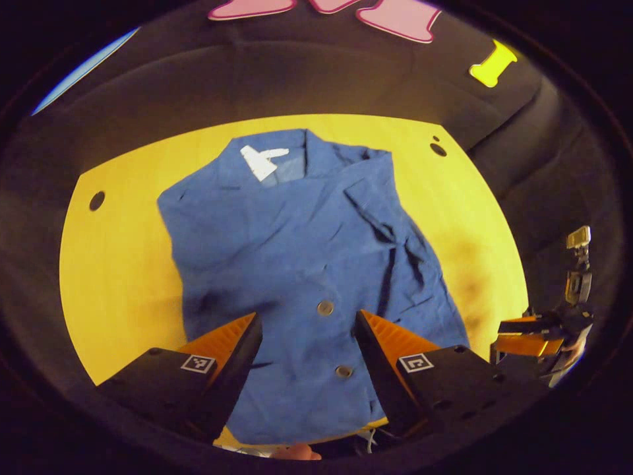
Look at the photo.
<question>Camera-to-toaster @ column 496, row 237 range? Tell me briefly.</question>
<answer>There isn't a toaster in this view.</answer>
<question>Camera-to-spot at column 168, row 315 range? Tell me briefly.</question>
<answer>About 25.0 centimetres from the camera.</answer>
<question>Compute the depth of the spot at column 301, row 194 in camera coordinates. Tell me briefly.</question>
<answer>Roughly 33.2 centimetres from the viewpoint.</answer>
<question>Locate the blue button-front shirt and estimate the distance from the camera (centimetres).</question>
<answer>column 306, row 264, 29.0 centimetres</answer>
